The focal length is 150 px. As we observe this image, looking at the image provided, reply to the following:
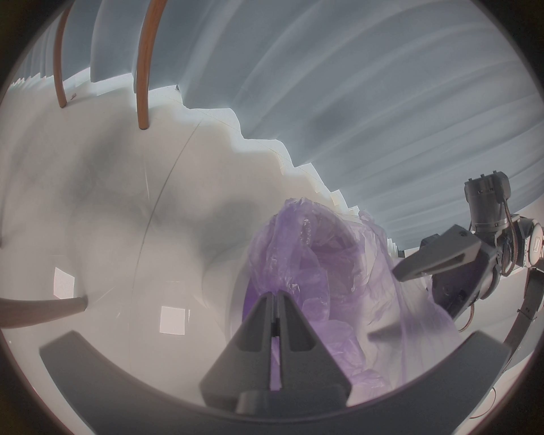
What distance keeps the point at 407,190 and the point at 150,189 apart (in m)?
0.95

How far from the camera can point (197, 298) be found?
0.27 meters

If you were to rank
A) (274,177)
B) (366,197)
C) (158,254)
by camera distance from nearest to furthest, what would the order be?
(158,254)
(274,177)
(366,197)

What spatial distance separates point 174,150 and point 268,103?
270 mm

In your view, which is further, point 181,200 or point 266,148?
point 266,148

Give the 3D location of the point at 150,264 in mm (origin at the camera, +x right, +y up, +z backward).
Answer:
(-240, -92, -231)

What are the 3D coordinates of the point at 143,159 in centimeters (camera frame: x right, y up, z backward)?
(-30.1, 13.7, -26.0)

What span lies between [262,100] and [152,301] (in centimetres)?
53.4

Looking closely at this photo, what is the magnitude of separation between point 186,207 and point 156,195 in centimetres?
7.2

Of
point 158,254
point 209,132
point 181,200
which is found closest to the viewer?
point 158,254

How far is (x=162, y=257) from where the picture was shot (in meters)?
0.25

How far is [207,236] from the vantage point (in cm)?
32.1

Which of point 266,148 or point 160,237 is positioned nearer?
point 160,237

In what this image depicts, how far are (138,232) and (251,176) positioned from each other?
34.1cm

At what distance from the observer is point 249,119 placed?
0.38 metres

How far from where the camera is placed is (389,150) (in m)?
0.41

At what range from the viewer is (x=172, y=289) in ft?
0.80

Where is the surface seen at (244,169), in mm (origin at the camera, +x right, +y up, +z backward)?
(-85, 152, -440)

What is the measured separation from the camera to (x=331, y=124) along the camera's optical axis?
0.38 m

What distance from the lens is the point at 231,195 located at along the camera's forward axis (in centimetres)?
39.0

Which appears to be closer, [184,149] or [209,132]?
[184,149]

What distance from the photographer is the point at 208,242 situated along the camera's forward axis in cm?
31.9

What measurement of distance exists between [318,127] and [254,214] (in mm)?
339
